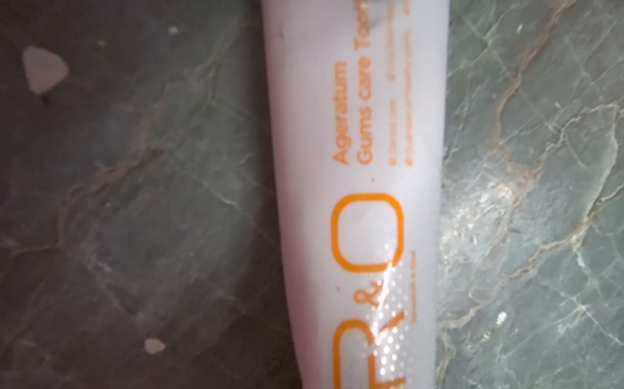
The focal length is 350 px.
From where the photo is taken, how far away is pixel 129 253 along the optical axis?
9.0 cm

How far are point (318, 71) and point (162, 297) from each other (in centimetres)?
6.4

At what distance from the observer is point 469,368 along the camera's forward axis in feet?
0.32

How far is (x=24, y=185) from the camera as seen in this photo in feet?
0.29

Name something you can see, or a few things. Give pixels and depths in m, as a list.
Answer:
- white toothpaste tube (356, 159): 0.065 m

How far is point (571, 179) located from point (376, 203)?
70mm

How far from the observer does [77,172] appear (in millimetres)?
88

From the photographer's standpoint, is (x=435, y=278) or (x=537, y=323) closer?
(x=435, y=278)

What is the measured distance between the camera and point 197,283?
0.09 metres

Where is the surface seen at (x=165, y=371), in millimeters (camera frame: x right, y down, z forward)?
(-36, 42, 94)

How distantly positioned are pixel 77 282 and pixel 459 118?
4.00 inches

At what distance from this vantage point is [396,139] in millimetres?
65

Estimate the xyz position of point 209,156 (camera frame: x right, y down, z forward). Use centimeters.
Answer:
(-2.3, -0.8, 8.8)

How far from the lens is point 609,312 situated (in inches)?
3.86

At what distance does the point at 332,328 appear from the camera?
0.07 m

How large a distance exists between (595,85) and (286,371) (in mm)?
116

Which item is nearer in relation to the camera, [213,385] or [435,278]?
[435,278]
